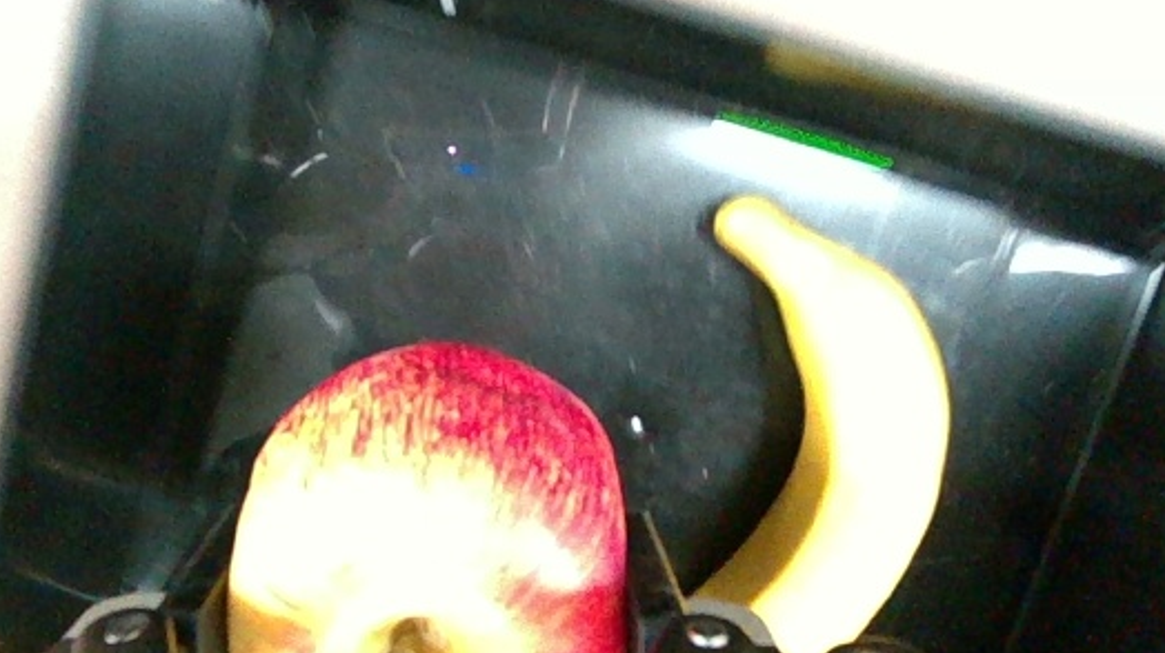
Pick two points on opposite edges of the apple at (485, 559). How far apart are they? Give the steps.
Physical size ≈ 5.8 cm
Opposite edges: (232, 559), (623, 559)
Size in the image = 623 - 232 = 391 px
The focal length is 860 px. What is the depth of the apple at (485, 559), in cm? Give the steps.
Distance = focal length · physical size / size in the image = 860 · 5.8 / 391 = 12.8 cm
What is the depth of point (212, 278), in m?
0.281
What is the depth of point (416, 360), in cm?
14.6
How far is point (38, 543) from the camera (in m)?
0.225
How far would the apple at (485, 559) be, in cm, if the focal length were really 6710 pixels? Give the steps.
Distance = focal length · physical size / size in the image = 6710 · 5.8 / 391 = 99.5 cm
